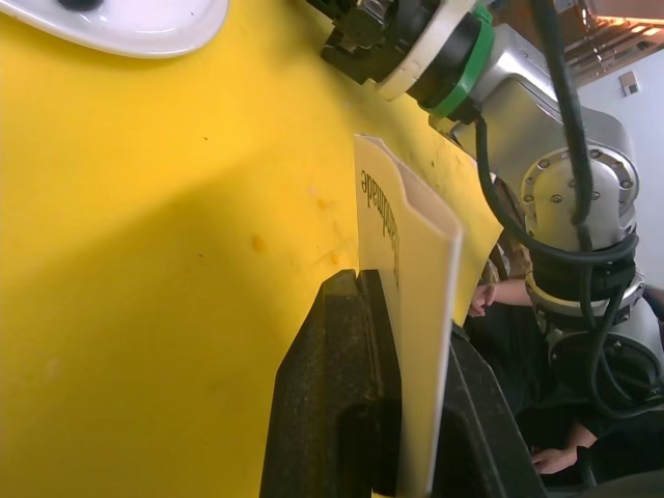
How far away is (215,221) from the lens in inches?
4.94

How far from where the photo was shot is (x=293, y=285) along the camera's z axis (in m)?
0.146

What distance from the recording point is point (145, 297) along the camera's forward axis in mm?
101

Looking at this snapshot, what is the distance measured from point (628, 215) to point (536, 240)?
0.043 meters

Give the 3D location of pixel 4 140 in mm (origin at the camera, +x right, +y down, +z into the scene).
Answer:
(-71, -24, 87)

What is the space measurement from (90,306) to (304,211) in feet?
0.294

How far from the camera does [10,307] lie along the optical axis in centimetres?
8.0

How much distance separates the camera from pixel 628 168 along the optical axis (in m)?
0.182

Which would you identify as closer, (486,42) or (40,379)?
(40,379)

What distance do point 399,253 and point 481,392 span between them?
0.97 inches

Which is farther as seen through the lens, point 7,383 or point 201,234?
point 201,234

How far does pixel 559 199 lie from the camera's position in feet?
0.673

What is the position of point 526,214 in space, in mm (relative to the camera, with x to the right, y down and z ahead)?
(106, -20, 224)

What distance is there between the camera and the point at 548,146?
7.88 inches

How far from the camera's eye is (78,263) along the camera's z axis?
0.299 feet

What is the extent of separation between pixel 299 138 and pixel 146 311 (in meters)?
0.104

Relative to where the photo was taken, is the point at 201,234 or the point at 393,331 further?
the point at 201,234

